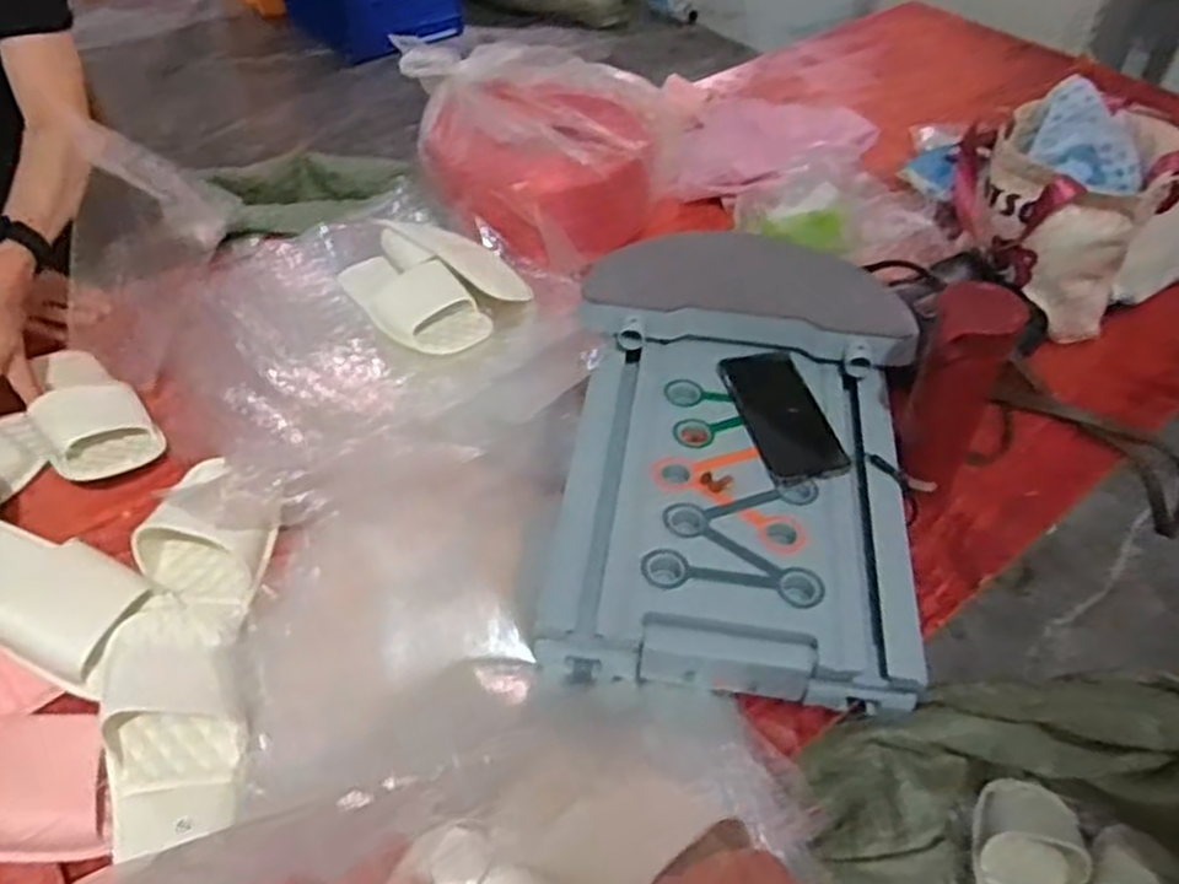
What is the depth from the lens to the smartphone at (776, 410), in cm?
84.8
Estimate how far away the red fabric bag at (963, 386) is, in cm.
78.2
